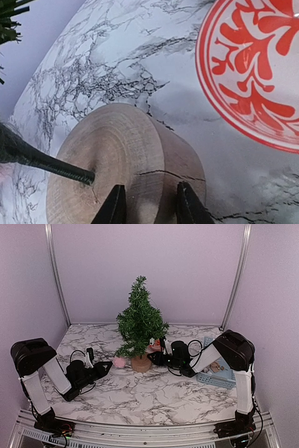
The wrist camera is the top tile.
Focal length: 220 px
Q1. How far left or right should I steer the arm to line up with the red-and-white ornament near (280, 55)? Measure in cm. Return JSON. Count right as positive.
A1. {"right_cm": 8.1}

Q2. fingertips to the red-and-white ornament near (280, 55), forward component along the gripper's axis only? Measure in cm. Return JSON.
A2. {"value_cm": 5.1}

